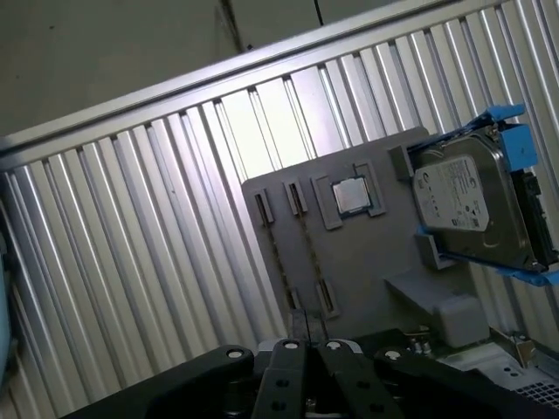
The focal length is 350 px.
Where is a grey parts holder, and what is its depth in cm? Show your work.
Position in the image: (330, 257)
Edges: (268, 272), (417, 226)
Span in the image = sqrt((417 - 268)^2 + (272 - 226)^2) = 156 px
True span: about 16.4 cm
Distance = focal length * true span / span in the image = 350 * 16.4 / 156 = 36.8 cm
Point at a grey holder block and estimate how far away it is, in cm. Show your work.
Position in the image: (430, 255)
Edges: (415, 235), (444, 268)
Span in the image = sqrt((444 - 415)^2 + (268 - 235)^2) = 44 px
True span: about 4.5 cm
Distance = focal length * true span / span in the image = 350 * 4.5 / 44 = 35.8 cm
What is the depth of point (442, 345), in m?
0.298
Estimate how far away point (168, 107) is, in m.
0.368
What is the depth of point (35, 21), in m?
1.037
